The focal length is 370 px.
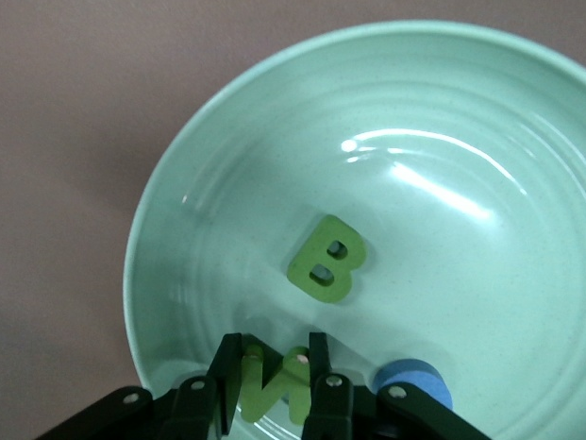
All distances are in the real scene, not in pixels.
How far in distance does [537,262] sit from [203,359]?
140mm

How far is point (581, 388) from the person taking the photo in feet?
0.458

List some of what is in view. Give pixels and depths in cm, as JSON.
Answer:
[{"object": "green letter", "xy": [275, 381], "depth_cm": 14.7}]

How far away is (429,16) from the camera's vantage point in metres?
0.131

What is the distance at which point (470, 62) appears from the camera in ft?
0.391

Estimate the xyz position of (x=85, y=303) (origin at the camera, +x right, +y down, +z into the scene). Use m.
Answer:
(-0.094, 0.038, 0.166)

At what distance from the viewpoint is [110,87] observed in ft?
0.483

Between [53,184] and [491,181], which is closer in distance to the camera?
[491,181]

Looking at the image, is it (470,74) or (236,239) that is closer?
(470,74)

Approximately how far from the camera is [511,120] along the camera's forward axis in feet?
0.421

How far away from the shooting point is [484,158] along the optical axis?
13.5 cm

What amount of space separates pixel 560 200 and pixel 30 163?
0.214 m

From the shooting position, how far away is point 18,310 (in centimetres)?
17.0

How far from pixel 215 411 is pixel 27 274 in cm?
11.9

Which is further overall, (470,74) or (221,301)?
(221,301)

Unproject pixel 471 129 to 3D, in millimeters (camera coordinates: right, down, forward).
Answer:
(66, -33, 133)

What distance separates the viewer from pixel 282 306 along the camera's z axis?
0.153 meters

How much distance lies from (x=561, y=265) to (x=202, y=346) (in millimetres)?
147
